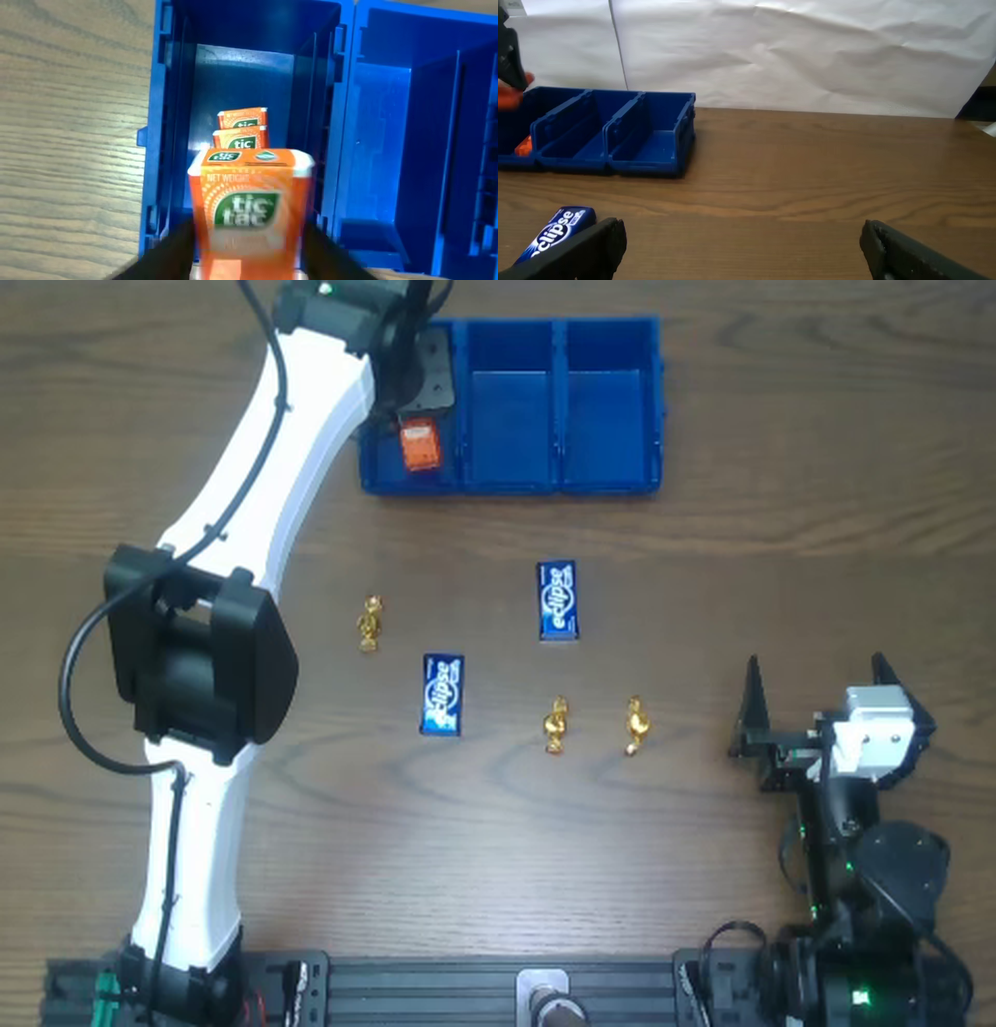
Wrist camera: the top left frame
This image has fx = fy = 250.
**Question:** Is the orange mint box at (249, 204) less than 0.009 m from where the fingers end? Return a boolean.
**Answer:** False

